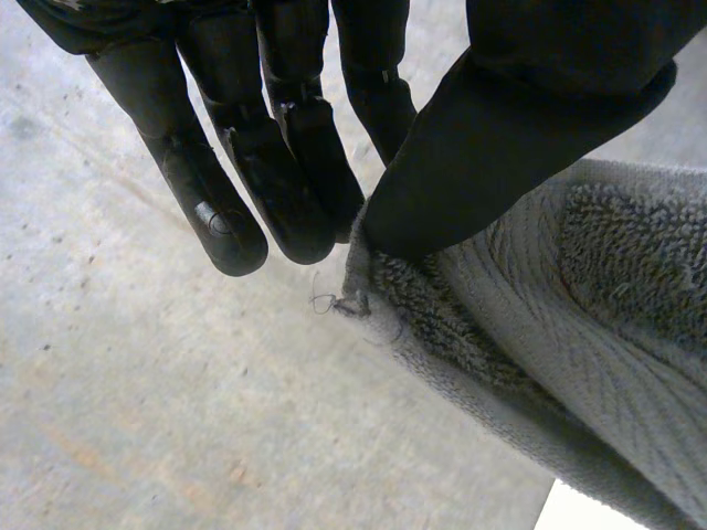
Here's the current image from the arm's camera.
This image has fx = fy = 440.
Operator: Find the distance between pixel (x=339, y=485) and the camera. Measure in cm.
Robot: 62.9 centimetres
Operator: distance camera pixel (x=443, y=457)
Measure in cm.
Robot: 66.3 centimetres
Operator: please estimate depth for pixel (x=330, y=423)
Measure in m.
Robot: 0.655 metres
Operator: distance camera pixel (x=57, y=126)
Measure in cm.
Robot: 74.1 centimetres
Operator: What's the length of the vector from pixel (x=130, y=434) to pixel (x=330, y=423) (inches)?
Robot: 11.2 inches
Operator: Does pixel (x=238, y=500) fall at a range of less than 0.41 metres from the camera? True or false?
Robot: false
